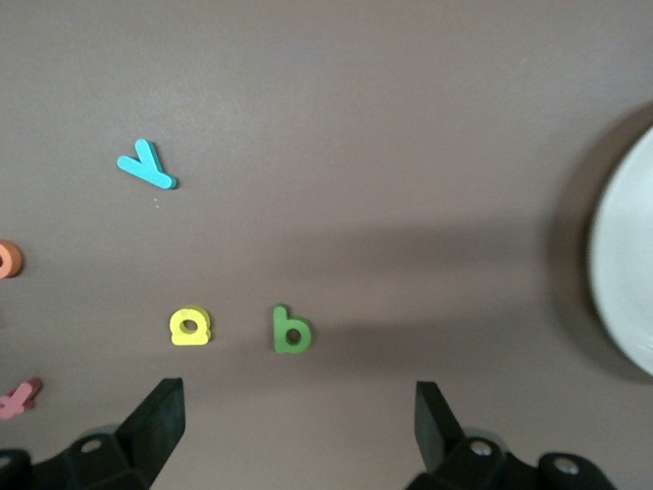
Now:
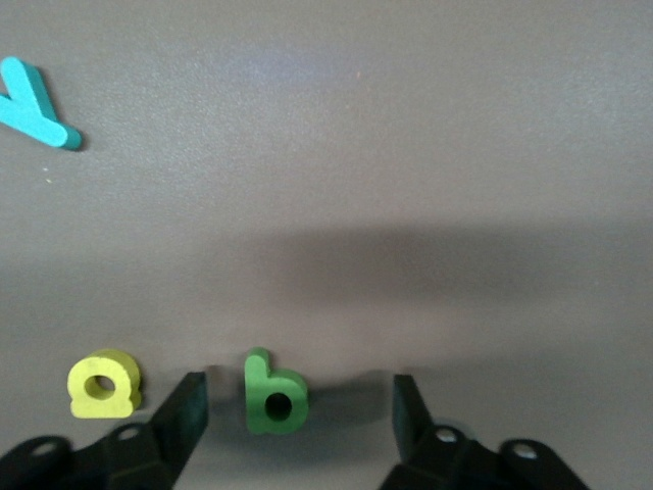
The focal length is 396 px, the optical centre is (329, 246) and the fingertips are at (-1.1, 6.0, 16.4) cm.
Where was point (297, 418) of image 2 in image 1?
[305, 343]
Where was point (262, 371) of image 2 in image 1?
[284, 315]
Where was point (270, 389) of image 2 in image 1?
[288, 326]
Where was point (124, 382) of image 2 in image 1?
[203, 323]
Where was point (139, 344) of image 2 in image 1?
[210, 301]
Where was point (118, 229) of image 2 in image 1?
[197, 234]
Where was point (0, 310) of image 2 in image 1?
[128, 283]
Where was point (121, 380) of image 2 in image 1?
[201, 322]
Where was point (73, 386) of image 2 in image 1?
[173, 326]
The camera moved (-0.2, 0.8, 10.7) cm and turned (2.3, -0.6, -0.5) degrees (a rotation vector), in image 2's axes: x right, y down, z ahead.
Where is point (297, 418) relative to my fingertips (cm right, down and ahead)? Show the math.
Same point in image 1: (305, 343)
Lens distortion: small
Without the rotation = (305, 343) rotated by (-2.3, 0.6, 0.5) degrees = (308, 360)
Shift in y = 360 - 418 = -58 px
Pixels from centre = 360 - 246 = 114 px
Depth = (focal length * move down - pixels from centre * move ahead) / shift = (396 * 0.8 - 114 * 10.7) / (-58) = (316.8 - 1219.8) / (-58) = -903 / (-58) = 15.6 cm
Right of the camera = (x - centre x) * depth / focal length = (297 - 329) * 15.6 / 396 = -1.3 cm
Down from the camera = (y - centre y) * depth / focal length = (418 - 246) * 15.6 / 396 = 6.8 cm
From the fingertips = (right, down, depth) - fingertips = (-1.3, 6.8, 15.6) - (-1.1, 6.0, 16.4) = (-0.2, 0.8, -0.8) cm
If I closed now, would that point be between the fingertips? yes
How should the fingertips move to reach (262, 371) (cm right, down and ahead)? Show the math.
Same point in image 1: (284, 315)
Lens distortion: small
Without the rotation = (284, 315) rotated by (-2.3, 0.6, 0.5) degrees = (287, 331)
Shift in y = 331 - 371 = -40 px
Pixels from centre = 331 - 246 = 85 px
Depth = (focal length * move down - pixels from centre * move ahead) / shift = (396 * 0.8 - 85 * 10.7) / (-40) = (316.8 - 909.5) / (-40) = -592.7 / (-40) = 14.8 cm
Right of the camera = (x - centre x) * depth / focal length = (262 - 329) * 14.8 / 396 = -2.5 cm
Down from the camera = (y - centre y) * depth / focal length = (371 - 246) * 14.8 / 396 = 4.7 cm
From the fingertips = (right, down, depth) - fingertips = (-2.5, 4.7, 14.8) - (-1.1, 6.0, 16.4) = (-1.4, -1.3, -1.6) cm
If I closed now, would that point be between the fingertips? maybe
